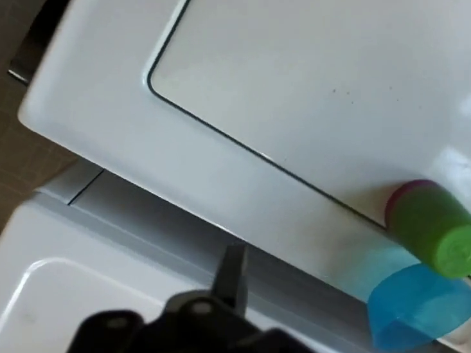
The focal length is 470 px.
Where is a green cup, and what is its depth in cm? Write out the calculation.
Position in the image: (436, 228)
Endpoints: (415, 257), (459, 202)
Size in the image = √((459 - 415)² + (257 - 202)²) = 70 px
Physical size ≈ 6.5 cm
Depth = focal length · physical size / size in the image = 470 · 6.5 / 70 = 43.6 cm
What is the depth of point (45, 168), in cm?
136.1
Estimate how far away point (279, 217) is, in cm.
49.2
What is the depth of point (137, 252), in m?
0.487
